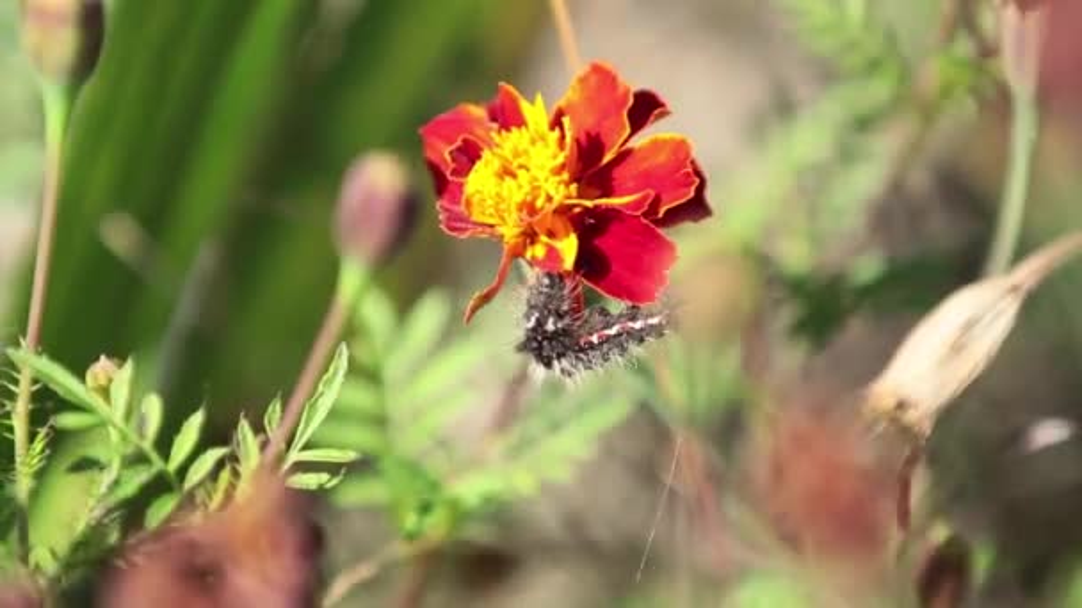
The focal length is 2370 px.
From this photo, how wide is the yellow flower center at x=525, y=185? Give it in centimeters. Approximately 1.6 cm
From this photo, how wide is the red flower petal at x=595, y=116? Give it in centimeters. Approximately 1.1 cm
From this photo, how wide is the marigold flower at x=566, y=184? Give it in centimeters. Approximately 4.2 cm
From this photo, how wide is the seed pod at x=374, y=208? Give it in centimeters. Approximately 1.2 cm
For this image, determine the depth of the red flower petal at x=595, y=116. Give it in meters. Approximately 0.346 m
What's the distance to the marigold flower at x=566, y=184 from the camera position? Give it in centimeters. Approximately 34.2 cm
